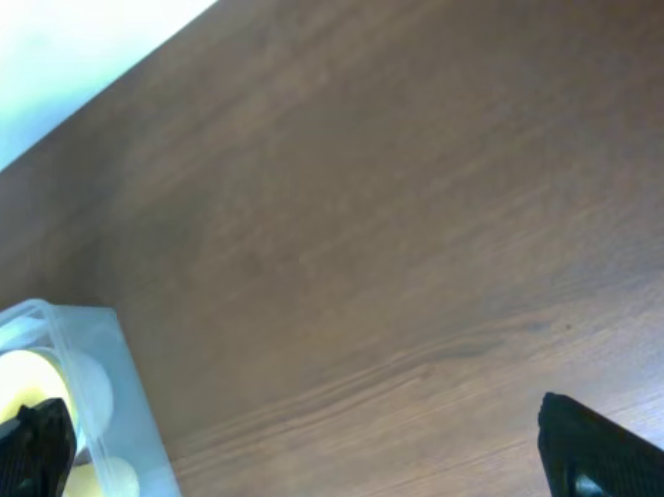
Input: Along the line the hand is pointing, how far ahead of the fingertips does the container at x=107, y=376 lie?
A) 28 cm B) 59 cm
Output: A)
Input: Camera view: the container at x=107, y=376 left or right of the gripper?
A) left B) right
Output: A)
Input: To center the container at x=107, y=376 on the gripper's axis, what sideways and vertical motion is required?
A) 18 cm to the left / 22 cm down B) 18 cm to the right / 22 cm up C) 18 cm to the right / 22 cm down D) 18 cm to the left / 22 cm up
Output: A)
